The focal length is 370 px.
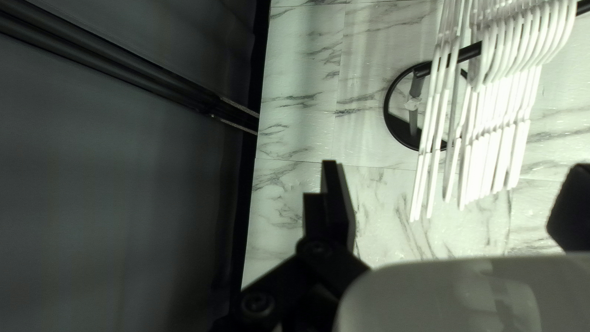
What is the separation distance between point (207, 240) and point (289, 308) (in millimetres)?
757

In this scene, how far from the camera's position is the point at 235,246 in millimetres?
883

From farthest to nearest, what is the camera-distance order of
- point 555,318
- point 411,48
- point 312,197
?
point 411,48
point 312,197
point 555,318

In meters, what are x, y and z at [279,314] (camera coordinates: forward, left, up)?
(0.094, 0.004, -0.037)

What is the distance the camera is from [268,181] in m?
0.756

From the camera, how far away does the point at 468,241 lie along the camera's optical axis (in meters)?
0.639

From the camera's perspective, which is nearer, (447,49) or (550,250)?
(447,49)

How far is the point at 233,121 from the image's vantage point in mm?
902

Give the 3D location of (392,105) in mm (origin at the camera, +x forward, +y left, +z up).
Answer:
(698, -177, 109)

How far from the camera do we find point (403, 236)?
671 millimetres

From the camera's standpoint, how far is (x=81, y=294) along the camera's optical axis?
0.518 metres

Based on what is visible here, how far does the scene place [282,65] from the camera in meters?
0.773

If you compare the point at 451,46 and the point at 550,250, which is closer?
the point at 451,46

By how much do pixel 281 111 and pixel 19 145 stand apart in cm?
44.4

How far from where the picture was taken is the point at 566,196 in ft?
0.474

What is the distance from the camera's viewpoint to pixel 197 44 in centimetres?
74.3

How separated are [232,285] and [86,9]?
1.964 feet

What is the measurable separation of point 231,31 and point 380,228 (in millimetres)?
538

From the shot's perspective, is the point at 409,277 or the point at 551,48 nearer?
the point at 409,277

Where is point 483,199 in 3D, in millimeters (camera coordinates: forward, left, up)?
(638, -314, -57)

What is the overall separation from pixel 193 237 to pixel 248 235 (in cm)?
11.3

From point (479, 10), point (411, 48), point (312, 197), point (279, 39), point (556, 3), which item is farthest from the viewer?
point (279, 39)

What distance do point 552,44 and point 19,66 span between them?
540 mm
